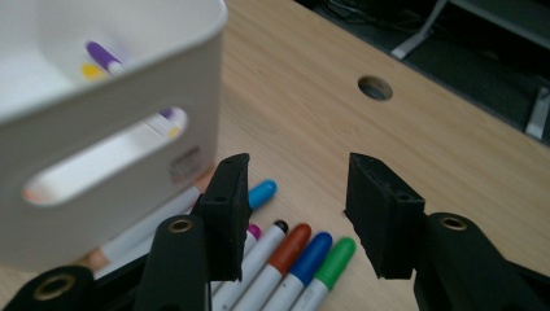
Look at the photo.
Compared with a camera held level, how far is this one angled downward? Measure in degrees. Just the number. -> 55
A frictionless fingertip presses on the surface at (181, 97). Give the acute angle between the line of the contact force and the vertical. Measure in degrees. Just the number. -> 88
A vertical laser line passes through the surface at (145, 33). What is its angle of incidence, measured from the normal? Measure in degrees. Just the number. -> 88
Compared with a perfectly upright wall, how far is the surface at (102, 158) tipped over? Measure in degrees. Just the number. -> 89
